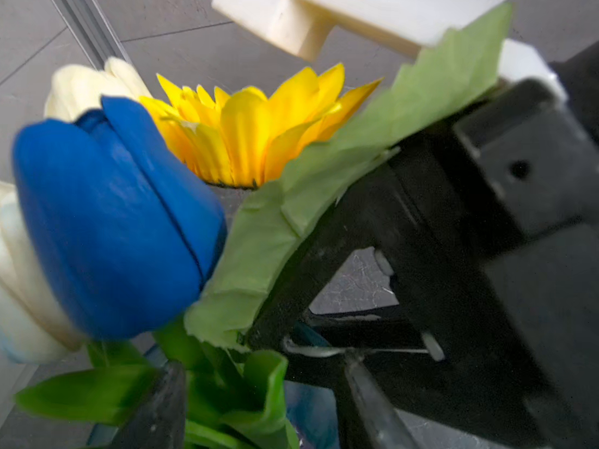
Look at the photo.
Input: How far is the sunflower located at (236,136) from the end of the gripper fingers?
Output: 62 millimetres
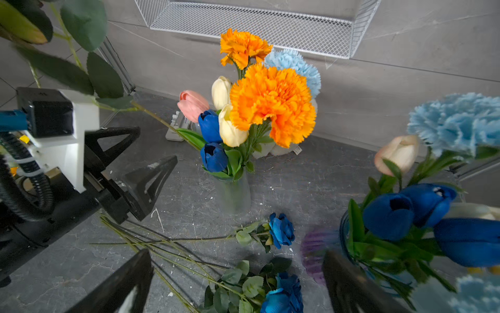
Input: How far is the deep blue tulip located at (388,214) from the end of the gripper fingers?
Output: 149 millimetres
